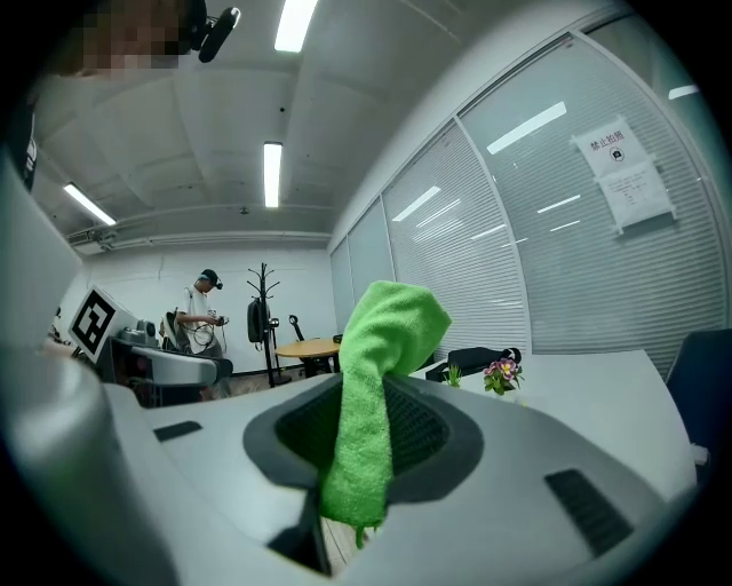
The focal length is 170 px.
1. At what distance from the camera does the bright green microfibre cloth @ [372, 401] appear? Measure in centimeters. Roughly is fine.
9 centimeters
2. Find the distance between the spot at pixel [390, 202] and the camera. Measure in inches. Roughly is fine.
66 inches
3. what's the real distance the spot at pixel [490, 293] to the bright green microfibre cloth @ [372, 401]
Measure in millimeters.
1072 millimeters
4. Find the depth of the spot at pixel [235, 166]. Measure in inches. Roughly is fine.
82 inches
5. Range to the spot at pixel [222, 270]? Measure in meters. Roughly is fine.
2.71 meters
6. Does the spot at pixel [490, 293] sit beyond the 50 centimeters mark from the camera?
Yes
